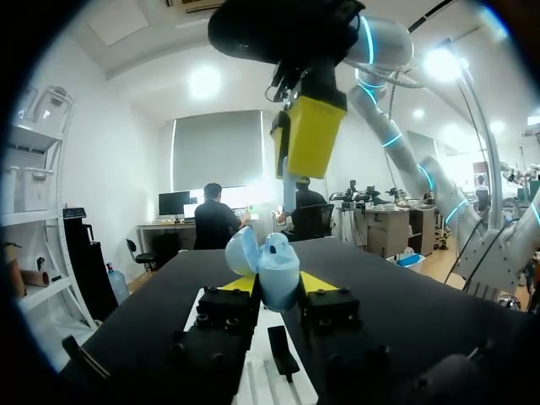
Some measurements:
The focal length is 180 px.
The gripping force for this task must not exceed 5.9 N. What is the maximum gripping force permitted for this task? 5.9 N
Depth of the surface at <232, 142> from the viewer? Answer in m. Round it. ~2.6 m.
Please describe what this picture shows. A wide-angle view from a gripper shows light blue objects held over a dark table, with a white robotic arm on the right and people seated at desks in the background of a bright room.
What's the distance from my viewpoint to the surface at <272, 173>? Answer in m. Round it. ~2.8 m.
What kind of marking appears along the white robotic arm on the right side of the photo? Glowing blue light bands
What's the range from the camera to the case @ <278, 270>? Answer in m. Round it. ~0.1 m.
